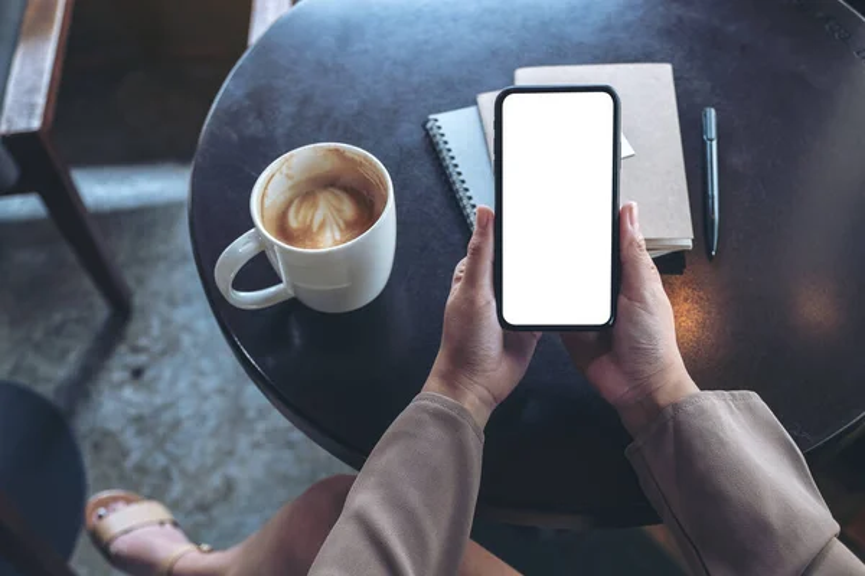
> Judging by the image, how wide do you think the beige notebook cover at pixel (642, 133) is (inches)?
about 5.8 in
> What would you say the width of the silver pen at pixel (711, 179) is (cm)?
about 0.9 cm
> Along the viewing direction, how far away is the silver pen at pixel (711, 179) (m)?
about 0.968 m
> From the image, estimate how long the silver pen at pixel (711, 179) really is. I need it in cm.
about 11.4 cm
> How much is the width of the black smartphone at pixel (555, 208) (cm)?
about 8.0 cm
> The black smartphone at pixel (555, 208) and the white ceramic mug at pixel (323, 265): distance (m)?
about 0.163 m
